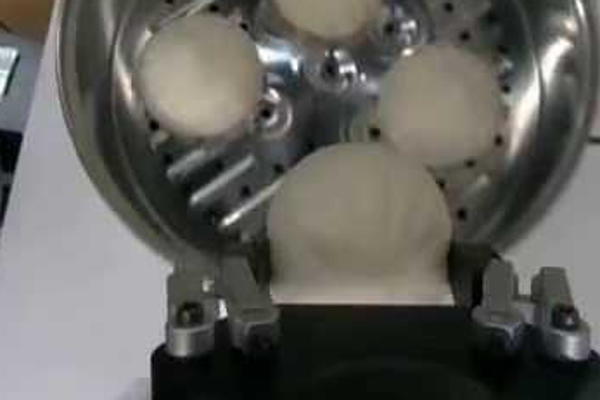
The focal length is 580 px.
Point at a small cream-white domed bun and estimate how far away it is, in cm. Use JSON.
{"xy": [199, 68], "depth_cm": 33.0}
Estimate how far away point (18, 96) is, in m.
1.07
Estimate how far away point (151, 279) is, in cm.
48.0
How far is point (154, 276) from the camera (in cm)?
48.1
